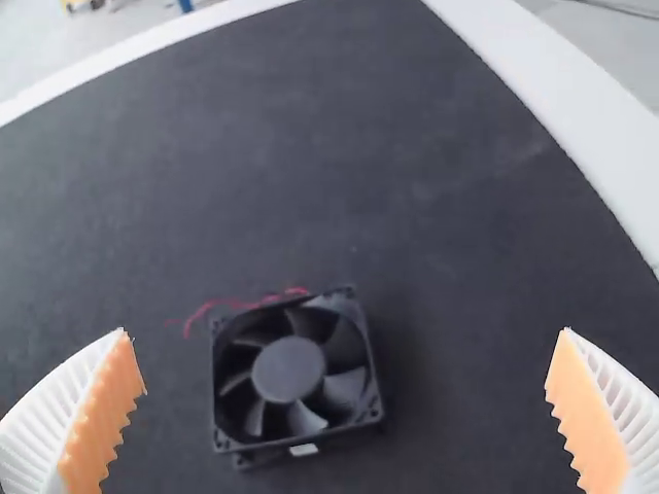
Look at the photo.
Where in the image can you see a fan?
(296,378)

